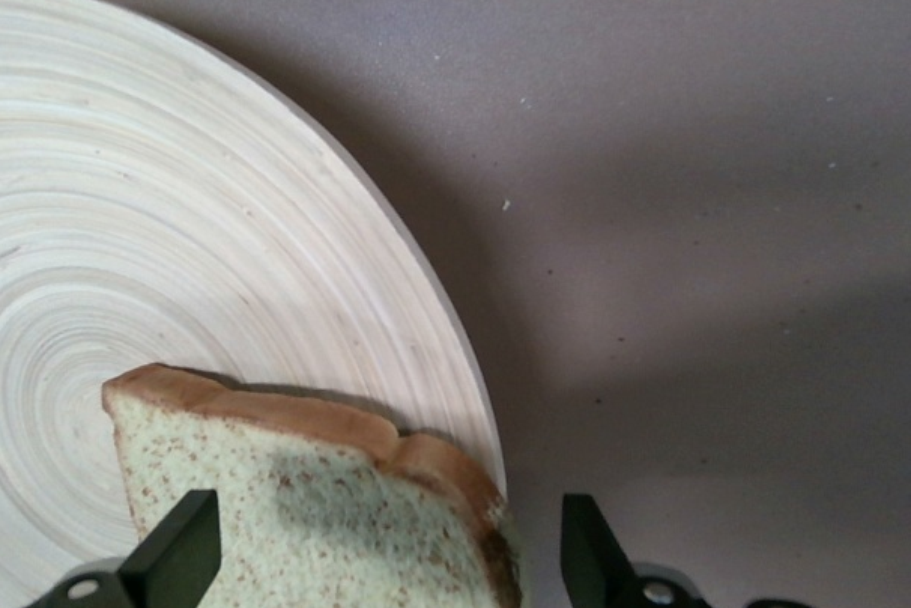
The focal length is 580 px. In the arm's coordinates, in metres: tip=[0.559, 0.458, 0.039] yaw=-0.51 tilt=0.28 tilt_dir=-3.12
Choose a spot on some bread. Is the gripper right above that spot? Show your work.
Bread: pixel (367, 536)
Where the gripper would land: (395, 506)
Offset right in the picture ≈ -0.003 m
Offset up in the picture ≈ -0.001 m
Picture right, in the arm's axes = (cos(yaw), sin(yaw)) = (cos(-0.51), sin(-0.51)) = (0.873, -0.488)
Picture up, in the arm's axes = (-sin(yaw), cos(yaw)) = (0.488, 0.873)
Move = offset right * picture right + offset up * picture up = -0.003 * (0.873, -0.488) + (-0.001) * (0.488, 0.873) = (-0.003, 0.001) m
Goal = tip + move = (0.559, 0.458) + (-0.003, 0.001) = (0.556, 0.459) m
Length of the move = sqrt((-0.003)^2 + 0.001^2) = 0.003 m
Lined up (within 0.02 m)? 0.003 < 0.02, so yes
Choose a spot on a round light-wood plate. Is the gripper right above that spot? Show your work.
Round light-wood plate: pixel (151, 209)
Where the gripper would land: (395, 506)
Offset right in the picture ≈ -0.080 m
Offset up in the picture ≈ 0.080 m
Picture right, in the arm's axes = (cos(yaw), sin(yaw)) = (cos(-0.51), sin(-0.51)) = (0.873, -0.488)
Picture up, in the arm's axes = (-sin(yaw), cos(yaw)) = (0.488, 0.873)
Move = offset right * picture right + offset up * picture up = -0.080 * (0.873, -0.488) + 0.080 * (0.488, 0.873) = (-0.031, 0.109) m
Goal = tip + move = (0.559, 0.458) + (-0.031, 0.109) = (0.528, 0.567) m
Length of the move = sqrt((-0.031)^2 + 0.109^2) = 0.113 m
Lined up (within 0.02 m)? 0.113 >= 0.02, so no
